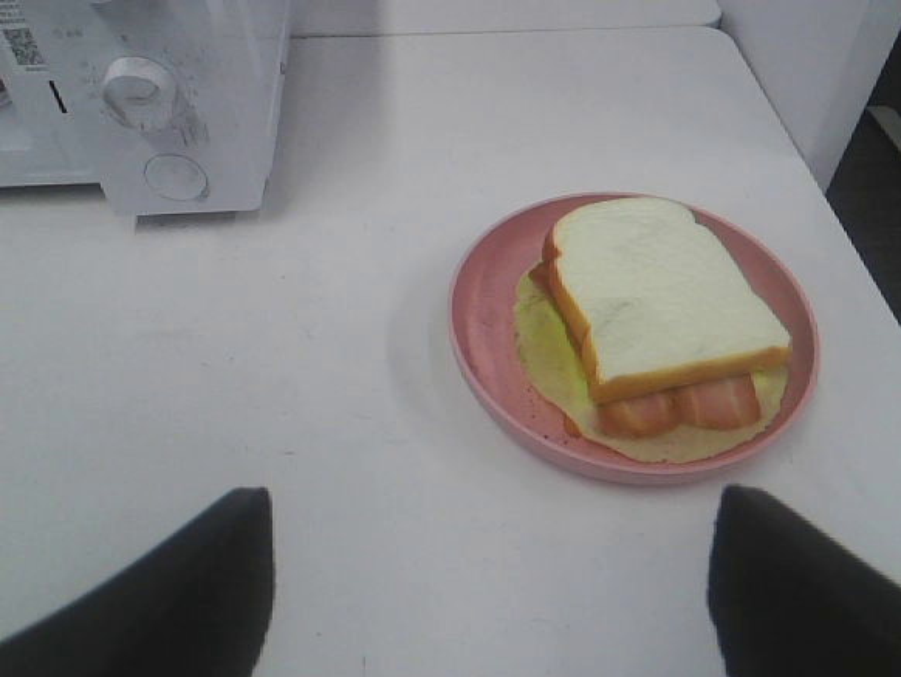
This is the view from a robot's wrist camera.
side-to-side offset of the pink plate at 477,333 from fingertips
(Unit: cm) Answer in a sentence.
Seen from the wrist camera, the pink plate at 477,333 is offset from the fingertips by 0.4 centimeters left.
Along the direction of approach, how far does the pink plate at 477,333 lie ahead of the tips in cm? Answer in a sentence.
Along the tool axis, the pink plate at 477,333 sits beyond the tool tip by 32.4 centimeters.
